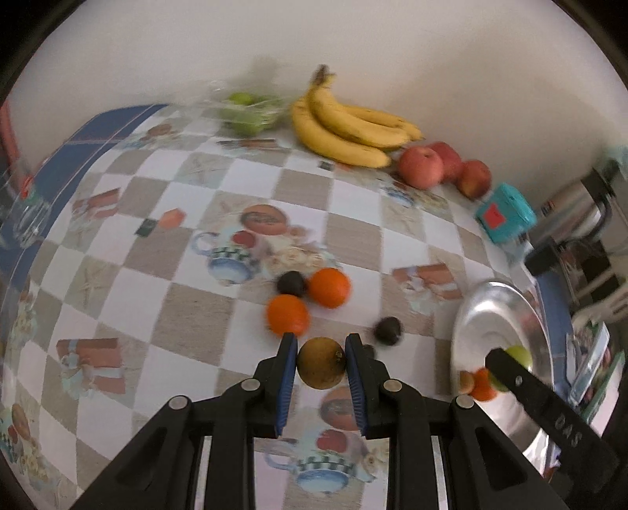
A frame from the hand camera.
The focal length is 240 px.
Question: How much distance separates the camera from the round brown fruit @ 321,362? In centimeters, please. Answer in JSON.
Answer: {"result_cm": 10.8}

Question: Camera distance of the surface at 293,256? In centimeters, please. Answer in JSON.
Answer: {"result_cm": 23.3}

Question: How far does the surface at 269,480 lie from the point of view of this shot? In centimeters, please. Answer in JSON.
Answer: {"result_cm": 13.3}

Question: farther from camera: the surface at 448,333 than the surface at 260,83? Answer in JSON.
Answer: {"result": false}

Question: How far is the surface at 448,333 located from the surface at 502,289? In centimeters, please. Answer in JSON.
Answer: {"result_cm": 10.9}

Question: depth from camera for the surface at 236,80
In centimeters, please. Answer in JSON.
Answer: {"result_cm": 32.3}

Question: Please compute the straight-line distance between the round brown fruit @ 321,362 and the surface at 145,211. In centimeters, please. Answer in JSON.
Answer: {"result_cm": 25.4}

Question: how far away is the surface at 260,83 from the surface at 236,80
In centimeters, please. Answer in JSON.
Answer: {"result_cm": 4.8}

